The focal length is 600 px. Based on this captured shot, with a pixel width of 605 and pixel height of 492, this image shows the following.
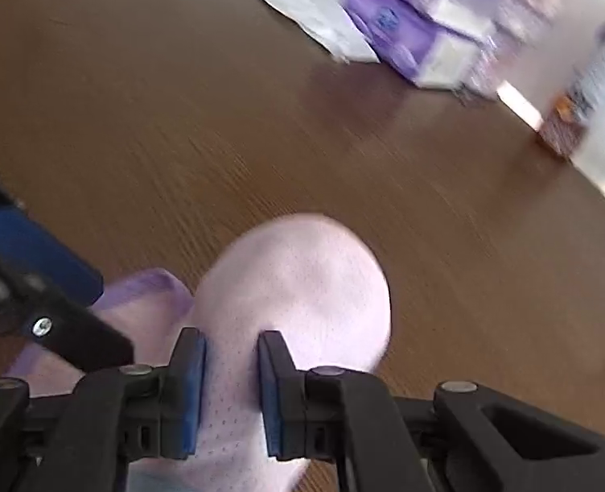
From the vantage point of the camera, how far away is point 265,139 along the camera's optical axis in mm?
421

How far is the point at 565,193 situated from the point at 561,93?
15.1 centimetres

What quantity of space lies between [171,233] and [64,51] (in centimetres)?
18.7

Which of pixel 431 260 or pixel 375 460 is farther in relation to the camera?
pixel 431 260

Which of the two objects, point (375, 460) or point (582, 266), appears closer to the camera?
point (375, 460)

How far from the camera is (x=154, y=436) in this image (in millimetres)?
93

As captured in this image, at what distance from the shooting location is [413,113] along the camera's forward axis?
1.910ft

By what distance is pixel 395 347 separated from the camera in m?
0.324

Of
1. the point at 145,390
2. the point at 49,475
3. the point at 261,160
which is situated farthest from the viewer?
the point at 261,160

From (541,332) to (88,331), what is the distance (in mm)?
323

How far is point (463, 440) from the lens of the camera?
8.0 cm

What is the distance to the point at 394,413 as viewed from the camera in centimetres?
8.9

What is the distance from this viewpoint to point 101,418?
0.259 ft

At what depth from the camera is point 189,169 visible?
14.03 inches

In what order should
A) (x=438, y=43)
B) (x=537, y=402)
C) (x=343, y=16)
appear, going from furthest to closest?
1. (x=343, y=16)
2. (x=438, y=43)
3. (x=537, y=402)

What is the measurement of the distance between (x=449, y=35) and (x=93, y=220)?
468 millimetres

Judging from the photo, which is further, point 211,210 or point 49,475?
point 211,210

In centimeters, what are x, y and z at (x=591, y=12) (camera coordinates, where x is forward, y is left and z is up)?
(67.6, -38.5, 29.1)

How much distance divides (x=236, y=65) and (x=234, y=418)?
409 millimetres

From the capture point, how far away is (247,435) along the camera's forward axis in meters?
0.135

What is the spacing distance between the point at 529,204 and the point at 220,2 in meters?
0.375

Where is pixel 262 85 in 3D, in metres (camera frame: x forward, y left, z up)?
(0.482, 0.032, 0.131)

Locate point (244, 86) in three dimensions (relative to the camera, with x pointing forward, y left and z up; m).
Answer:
(0.469, 0.046, 0.127)
